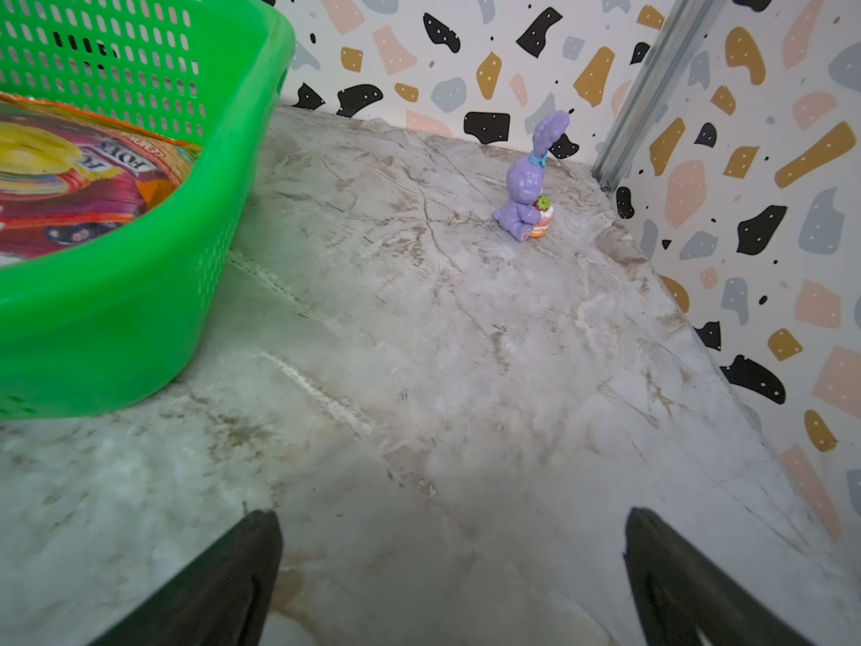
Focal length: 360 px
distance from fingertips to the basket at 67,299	0.103 meters
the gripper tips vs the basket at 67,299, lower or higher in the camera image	lower
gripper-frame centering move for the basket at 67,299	0.086 meters left and 0.056 meters up
